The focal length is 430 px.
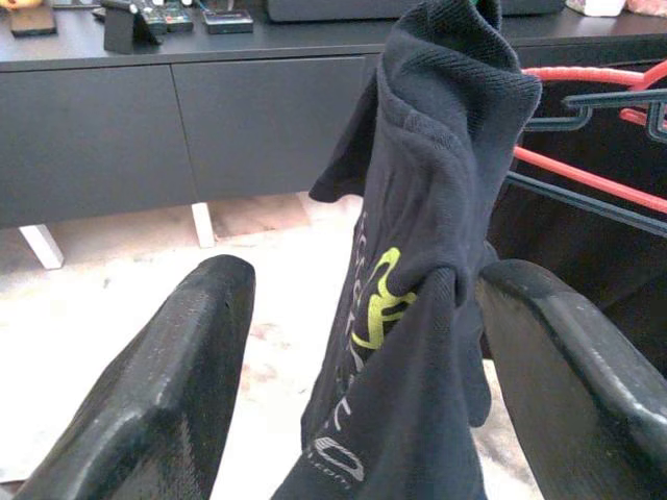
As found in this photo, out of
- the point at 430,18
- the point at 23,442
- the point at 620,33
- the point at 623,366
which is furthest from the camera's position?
the point at 620,33

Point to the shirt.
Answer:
(418,293)

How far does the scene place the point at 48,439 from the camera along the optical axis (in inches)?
31.20

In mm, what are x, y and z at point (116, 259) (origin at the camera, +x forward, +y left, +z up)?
(1109, 584, -34)

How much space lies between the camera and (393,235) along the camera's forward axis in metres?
0.151

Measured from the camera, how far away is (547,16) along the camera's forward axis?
42.24 inches

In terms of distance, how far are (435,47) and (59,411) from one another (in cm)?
98.4

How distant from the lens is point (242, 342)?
8.9 centimetres

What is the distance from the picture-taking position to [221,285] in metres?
0.078

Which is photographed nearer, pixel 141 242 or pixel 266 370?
pixel 266 370

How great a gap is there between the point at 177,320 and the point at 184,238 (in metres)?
1.170

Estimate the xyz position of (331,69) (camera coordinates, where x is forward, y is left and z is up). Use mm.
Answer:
(853, 9, 362)

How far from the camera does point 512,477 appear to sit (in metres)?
0.766

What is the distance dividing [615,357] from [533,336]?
0.015 metres

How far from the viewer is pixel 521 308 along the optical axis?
0.260ft

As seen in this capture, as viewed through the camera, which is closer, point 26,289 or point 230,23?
point 230,23

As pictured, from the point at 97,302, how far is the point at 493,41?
43.42 inches

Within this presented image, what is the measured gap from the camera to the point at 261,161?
0.941 meters
